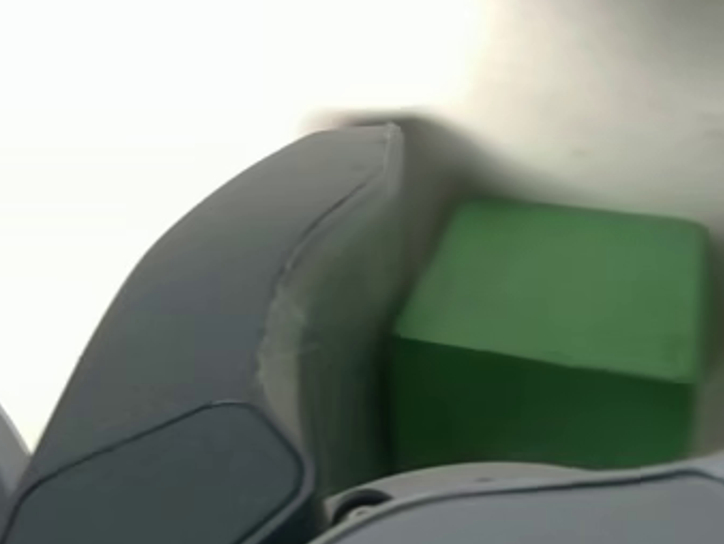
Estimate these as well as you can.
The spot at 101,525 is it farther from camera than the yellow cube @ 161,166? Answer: no yellow cube in view
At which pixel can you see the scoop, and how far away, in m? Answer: not in frame
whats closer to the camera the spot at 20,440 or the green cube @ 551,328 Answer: the green cube @ 551,328
